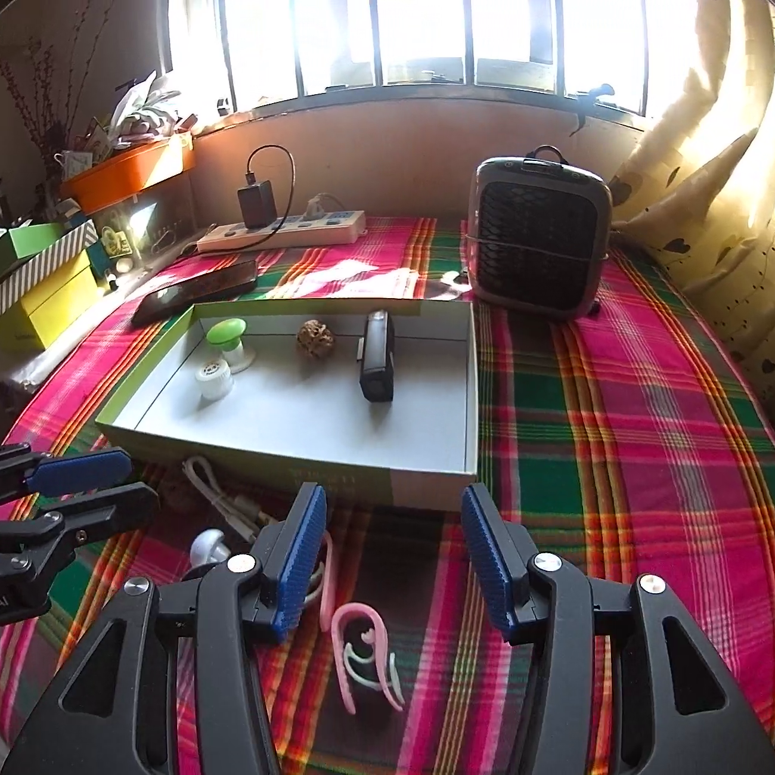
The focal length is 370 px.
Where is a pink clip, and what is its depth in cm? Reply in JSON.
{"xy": [348, 611], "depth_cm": 13.1}
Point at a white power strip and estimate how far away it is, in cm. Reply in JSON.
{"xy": [338, 227], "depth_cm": 42.9}
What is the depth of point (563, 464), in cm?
19.3
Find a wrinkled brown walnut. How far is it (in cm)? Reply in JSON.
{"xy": [315, 340], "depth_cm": 24.9}
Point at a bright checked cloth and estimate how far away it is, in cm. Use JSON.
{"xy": [626, 440], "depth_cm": 19.9}
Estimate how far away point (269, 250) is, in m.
0.459
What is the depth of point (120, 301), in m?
0.415
